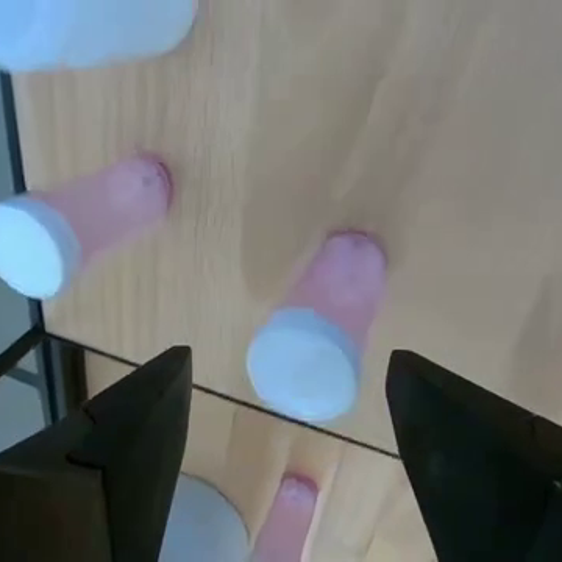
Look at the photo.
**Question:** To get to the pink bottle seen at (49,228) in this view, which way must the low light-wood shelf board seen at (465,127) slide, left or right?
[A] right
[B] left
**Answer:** [B]

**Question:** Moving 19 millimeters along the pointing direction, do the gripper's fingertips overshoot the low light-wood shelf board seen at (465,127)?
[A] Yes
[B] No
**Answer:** [B]

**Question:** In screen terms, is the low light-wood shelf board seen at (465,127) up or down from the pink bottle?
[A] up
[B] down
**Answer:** [A]

